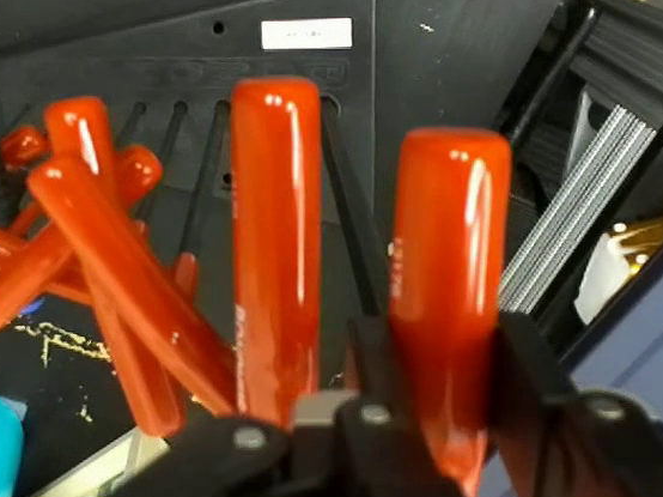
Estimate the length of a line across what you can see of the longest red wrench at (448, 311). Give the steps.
Actual span ~ 2.0 cm
Edges: (389, 306), (496, 316)
Span in the image = sqrt((496 - 389)**2 + (316 - 306)**2) = 107 px
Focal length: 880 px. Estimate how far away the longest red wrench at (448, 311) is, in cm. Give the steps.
Distance = focal length * actual span / span in the image = 880 * 2.0 / 107 = 16.4 cm
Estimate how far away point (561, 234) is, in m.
0.446
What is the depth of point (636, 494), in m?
0.100
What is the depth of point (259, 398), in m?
0.192
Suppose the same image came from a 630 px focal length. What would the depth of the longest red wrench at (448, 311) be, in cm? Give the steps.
Distance = focal length * actual span / span in the image = 630 * 2.0 / 107 = 11.8 cm
